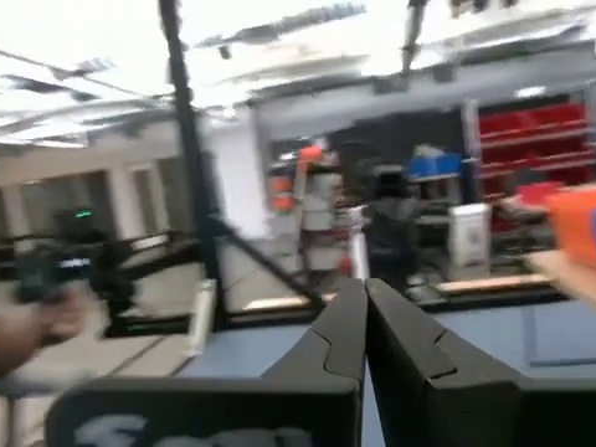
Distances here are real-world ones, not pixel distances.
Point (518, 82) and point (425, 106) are 0.9 m apart.
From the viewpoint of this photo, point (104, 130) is 4.2 m away.
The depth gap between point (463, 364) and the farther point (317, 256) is 2.6 m.
